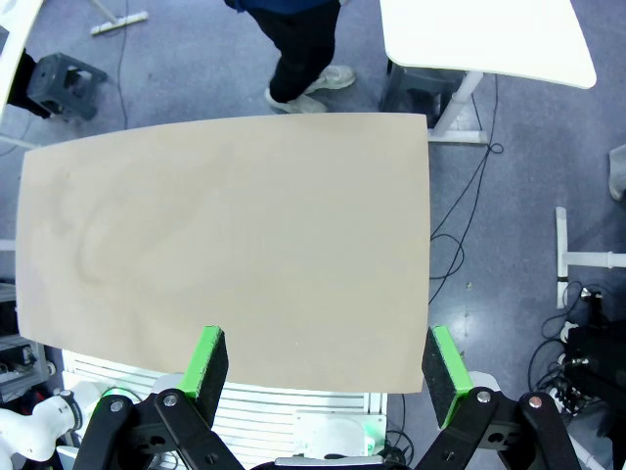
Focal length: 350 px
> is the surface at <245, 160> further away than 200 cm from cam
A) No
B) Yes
A
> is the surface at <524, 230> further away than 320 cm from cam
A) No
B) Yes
A
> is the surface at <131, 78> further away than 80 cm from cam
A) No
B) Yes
B
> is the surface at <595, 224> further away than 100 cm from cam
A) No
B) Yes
B
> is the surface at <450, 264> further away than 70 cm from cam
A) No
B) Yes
B
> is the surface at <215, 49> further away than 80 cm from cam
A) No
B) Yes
B
